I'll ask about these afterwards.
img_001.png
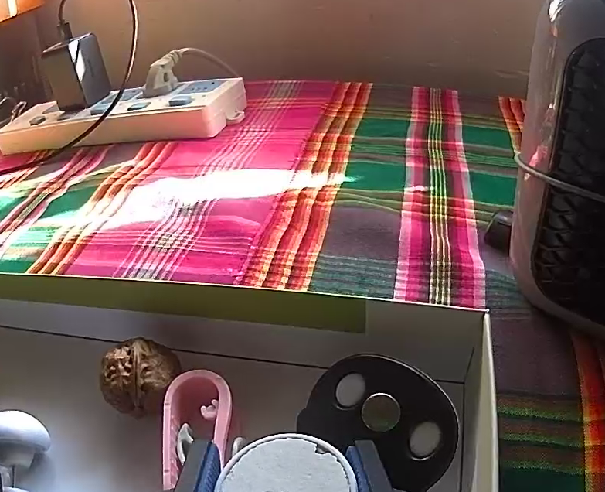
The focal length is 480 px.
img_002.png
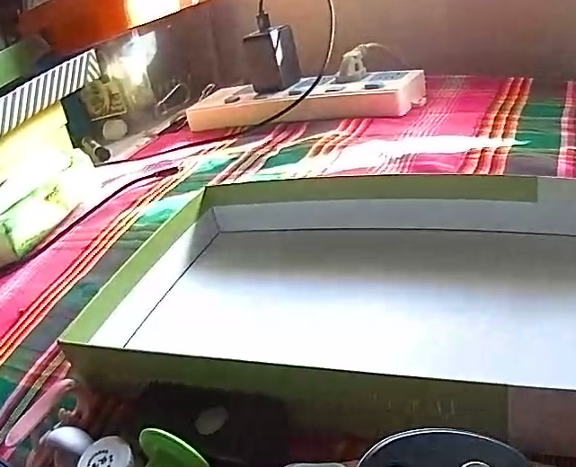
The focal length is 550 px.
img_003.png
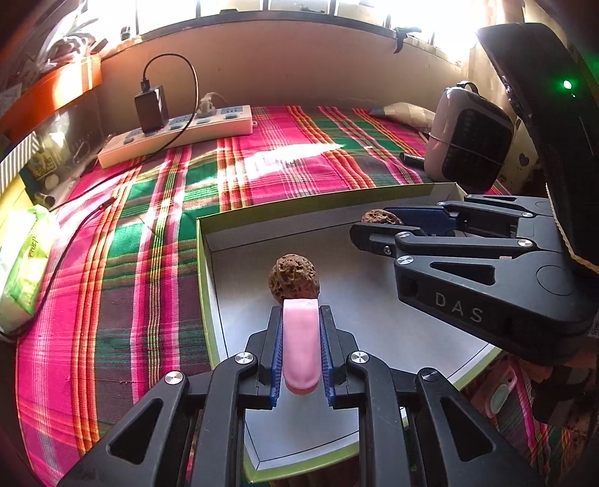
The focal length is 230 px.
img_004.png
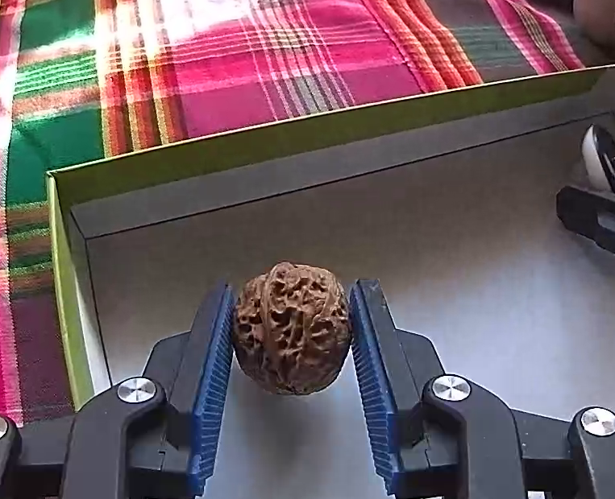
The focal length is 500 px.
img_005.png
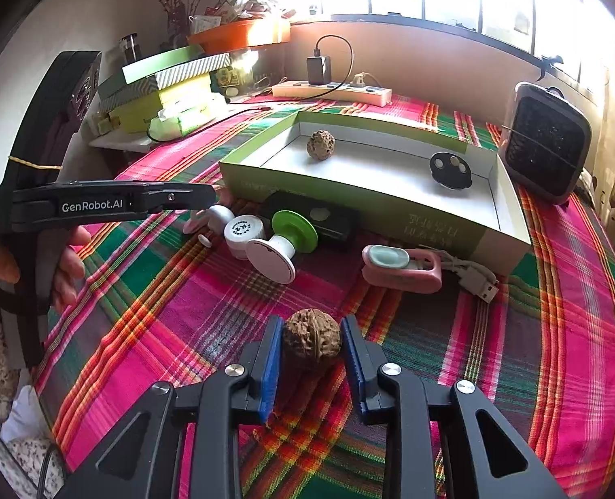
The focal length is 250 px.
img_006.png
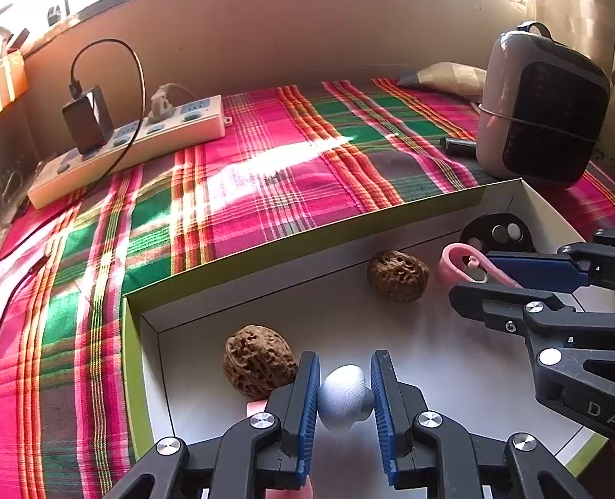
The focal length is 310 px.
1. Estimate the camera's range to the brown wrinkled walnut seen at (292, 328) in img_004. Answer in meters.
About 0.112 metres.
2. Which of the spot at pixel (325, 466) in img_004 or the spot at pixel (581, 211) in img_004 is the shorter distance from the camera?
The spot at pixel (325, 466) in img_004.
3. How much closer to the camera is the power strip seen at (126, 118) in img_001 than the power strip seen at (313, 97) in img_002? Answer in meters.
0.171 metres.
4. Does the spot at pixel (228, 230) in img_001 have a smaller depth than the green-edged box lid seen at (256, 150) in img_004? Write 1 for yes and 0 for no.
0
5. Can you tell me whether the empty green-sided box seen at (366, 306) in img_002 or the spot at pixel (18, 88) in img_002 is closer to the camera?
The empty green-sided box seen at (366, 306) in img_002.
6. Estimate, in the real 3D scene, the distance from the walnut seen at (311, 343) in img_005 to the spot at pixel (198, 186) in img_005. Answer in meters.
About 0.126 metres.
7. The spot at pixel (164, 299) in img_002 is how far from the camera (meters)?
About 0.315 metres.
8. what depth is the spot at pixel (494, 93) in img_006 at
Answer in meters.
About 0.181 metres.
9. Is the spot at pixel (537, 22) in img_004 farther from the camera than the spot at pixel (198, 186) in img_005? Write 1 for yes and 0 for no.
1
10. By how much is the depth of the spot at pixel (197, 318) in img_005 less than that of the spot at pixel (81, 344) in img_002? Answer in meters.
0.100 metres.
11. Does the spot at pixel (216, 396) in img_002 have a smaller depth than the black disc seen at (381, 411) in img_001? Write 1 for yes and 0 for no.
0
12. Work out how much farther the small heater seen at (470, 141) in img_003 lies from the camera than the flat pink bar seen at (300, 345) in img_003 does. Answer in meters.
About 0.087 metres.
